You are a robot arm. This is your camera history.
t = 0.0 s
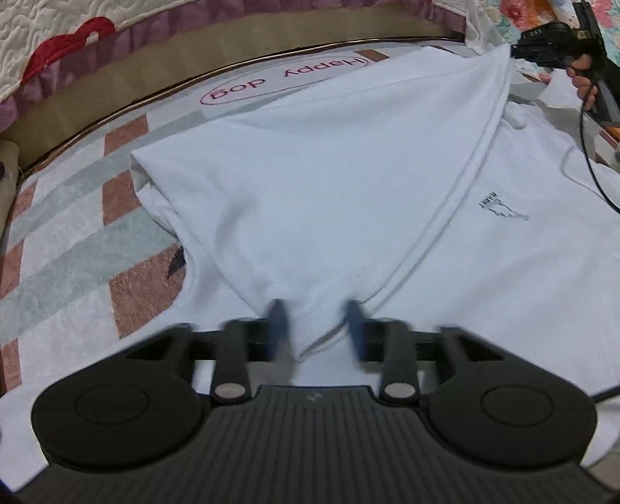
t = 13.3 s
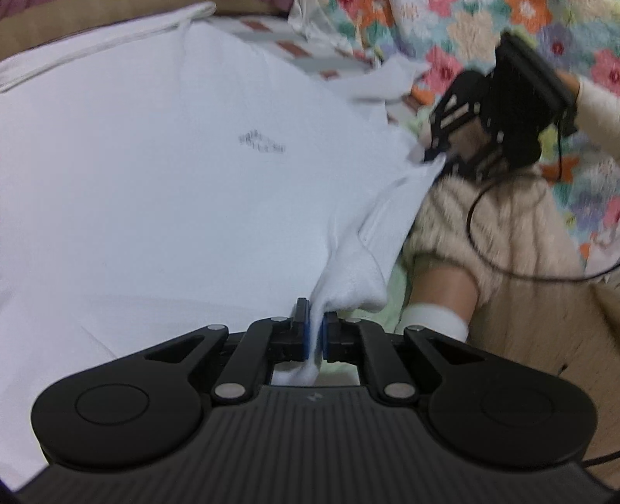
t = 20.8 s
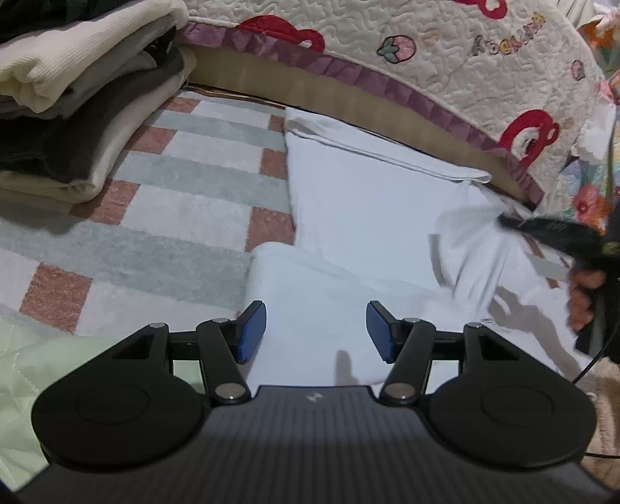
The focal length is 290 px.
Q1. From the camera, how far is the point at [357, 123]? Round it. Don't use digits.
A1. sixty centimetres

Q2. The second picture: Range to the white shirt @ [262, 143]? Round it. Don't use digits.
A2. thirty-one centimetres

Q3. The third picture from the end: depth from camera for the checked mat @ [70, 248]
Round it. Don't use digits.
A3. twenty centimetres

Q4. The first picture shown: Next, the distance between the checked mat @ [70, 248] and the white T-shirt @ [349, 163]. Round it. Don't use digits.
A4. twenty-seven centimetres

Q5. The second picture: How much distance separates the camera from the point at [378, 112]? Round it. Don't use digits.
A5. fifty-two centimetres

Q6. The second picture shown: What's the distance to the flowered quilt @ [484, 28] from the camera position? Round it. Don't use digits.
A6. fifty-seven centimetres

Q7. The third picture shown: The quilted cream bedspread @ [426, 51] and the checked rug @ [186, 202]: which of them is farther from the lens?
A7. the quilted cream bedspread

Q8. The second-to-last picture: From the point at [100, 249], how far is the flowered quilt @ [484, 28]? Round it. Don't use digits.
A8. one hundred centimetres

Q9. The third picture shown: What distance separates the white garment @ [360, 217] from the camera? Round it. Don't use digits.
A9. thirty-eight centimetres

